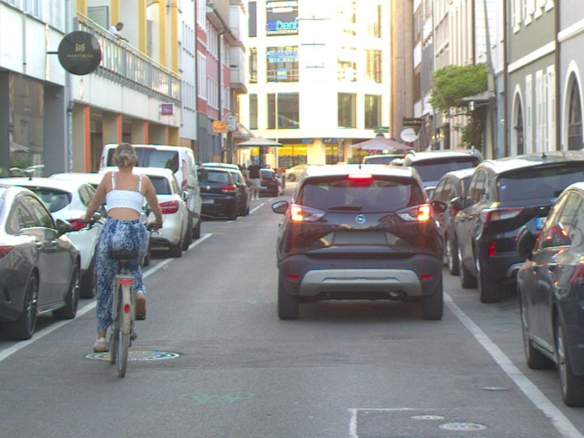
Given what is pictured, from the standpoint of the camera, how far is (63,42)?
45.8 m

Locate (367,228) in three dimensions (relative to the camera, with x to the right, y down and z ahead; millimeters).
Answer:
(751, 94, 20223)

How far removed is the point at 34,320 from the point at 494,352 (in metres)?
4.27

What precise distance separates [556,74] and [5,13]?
1639cm

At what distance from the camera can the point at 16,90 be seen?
39.4m

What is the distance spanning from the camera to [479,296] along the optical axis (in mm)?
24675

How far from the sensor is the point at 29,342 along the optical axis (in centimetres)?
1884

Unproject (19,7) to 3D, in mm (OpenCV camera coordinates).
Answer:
(-5306, -4091, 39629)

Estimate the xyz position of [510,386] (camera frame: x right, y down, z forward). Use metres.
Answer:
(1.60, 1.22, 14.88)

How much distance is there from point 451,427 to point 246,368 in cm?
386

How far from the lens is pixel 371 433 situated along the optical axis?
12.0 m

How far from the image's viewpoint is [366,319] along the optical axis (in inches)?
824

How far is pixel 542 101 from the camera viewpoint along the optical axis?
5324cm

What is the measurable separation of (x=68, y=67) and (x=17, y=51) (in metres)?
6.82

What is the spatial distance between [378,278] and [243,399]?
6.49 meters

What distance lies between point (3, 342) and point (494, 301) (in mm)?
7172

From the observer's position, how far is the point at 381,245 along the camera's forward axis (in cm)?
2022

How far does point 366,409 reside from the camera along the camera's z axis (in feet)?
43.5
